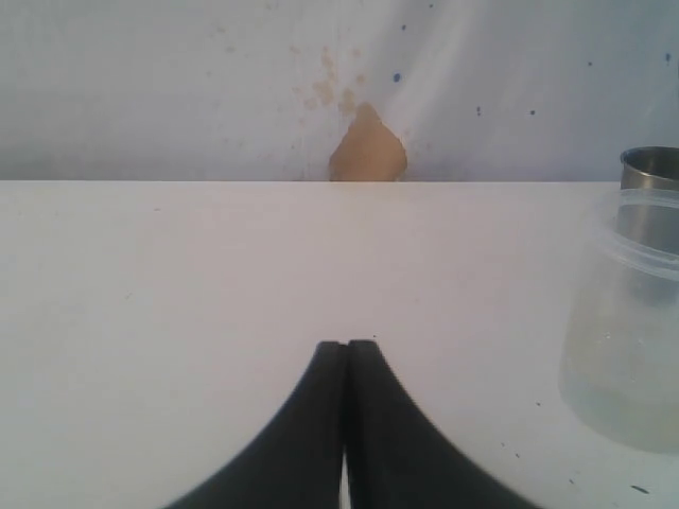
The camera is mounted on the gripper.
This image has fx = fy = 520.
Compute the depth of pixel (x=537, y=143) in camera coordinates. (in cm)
Looks like 70 centimeters.

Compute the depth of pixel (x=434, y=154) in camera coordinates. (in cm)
Looks like 71 centimeters.

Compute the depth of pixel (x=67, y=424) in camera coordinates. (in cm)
Looks like 35 centimeters.

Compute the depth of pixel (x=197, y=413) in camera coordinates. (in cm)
Looks like 36 centimeters.

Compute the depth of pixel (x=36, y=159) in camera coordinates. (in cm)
Looks like 71 centimeters.

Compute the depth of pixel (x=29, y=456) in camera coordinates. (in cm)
Looks like 33 centimeters.

